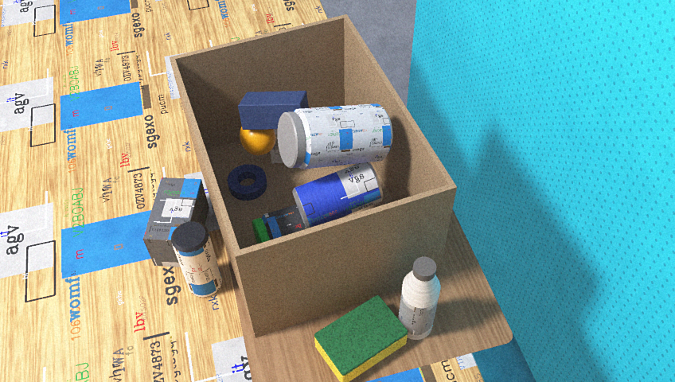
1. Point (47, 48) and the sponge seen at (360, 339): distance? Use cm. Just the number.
95.6
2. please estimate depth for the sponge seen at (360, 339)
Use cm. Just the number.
91.5
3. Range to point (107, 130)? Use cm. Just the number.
123.2
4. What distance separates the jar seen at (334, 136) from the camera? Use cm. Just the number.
88.2
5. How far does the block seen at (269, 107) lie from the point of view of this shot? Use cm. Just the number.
101.1
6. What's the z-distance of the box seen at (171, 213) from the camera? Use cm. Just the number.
101.0
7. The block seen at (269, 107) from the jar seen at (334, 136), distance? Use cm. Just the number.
17.4
